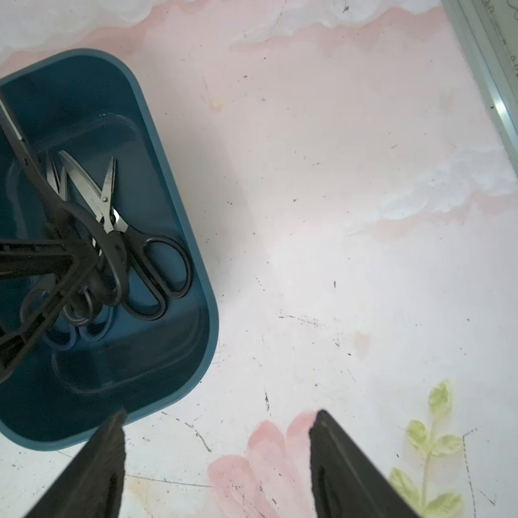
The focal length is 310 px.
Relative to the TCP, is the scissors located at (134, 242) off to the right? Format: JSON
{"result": false}
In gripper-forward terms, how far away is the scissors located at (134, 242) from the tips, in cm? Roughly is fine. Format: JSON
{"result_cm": 18}
